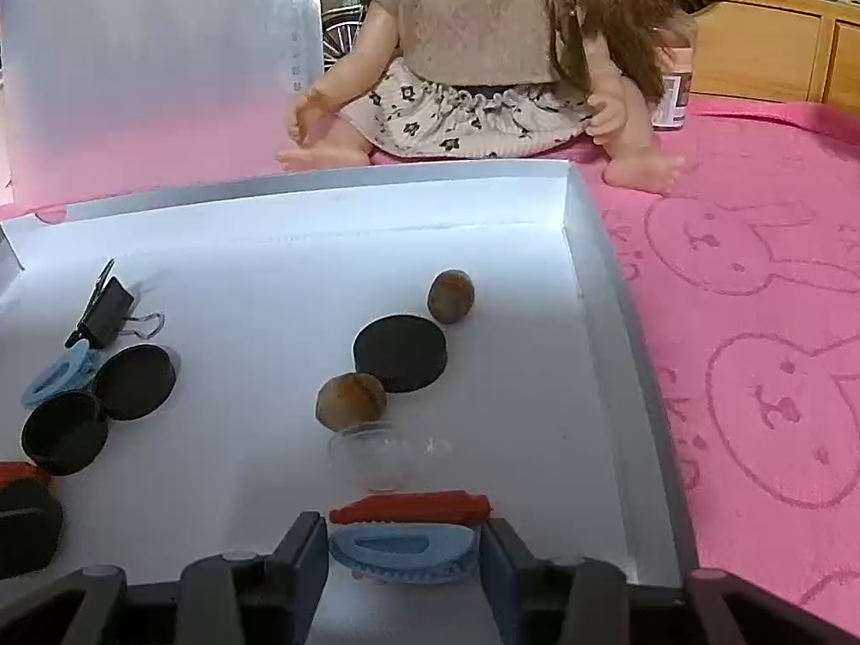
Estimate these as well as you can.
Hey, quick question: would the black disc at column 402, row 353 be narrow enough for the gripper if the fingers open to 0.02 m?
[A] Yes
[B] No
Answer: B
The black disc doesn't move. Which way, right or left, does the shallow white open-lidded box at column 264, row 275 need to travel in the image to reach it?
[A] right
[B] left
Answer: A
